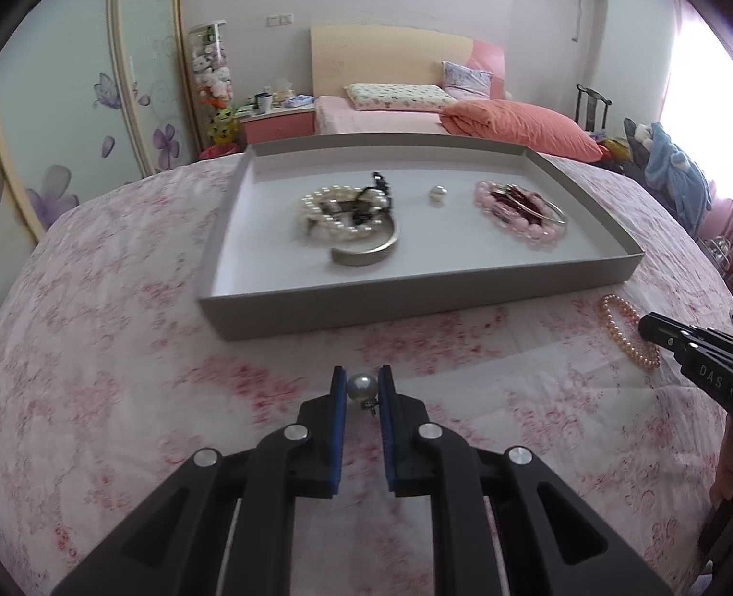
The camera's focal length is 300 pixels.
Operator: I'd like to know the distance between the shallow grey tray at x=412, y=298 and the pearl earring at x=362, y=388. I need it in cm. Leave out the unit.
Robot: 5.1
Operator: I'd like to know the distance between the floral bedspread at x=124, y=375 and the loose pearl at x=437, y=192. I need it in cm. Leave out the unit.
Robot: 27.1
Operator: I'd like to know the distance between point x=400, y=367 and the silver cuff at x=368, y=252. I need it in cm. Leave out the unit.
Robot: 7.4
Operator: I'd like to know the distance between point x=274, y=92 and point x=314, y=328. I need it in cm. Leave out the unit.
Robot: 208.5
